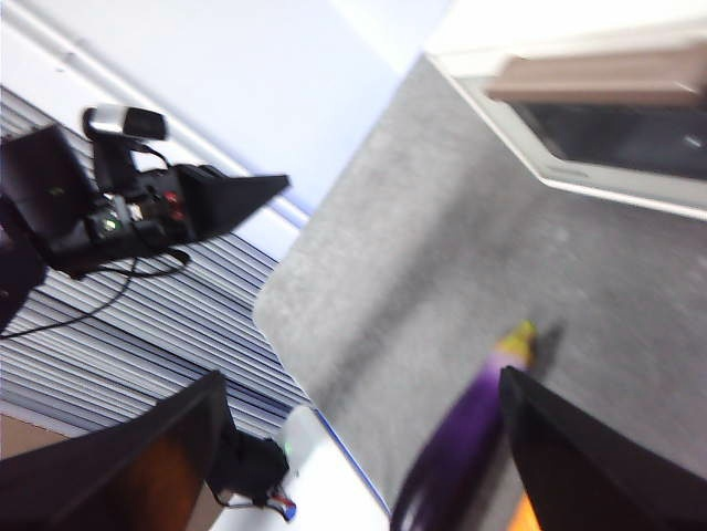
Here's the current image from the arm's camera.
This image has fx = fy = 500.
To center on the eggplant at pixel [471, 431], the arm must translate right.
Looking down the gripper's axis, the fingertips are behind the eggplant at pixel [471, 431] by 20.9 centimeters.
